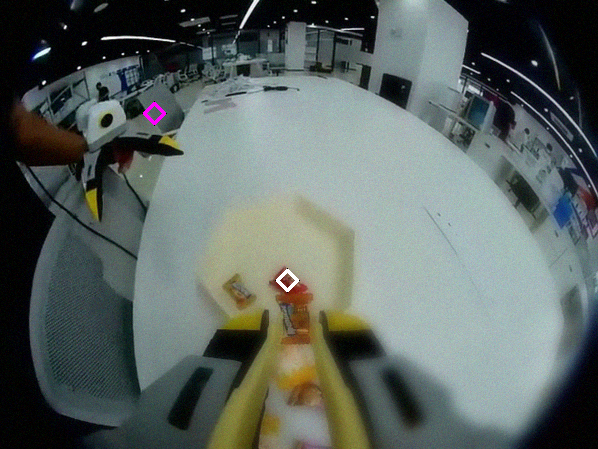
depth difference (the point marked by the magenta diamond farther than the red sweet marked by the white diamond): 0.695 m.
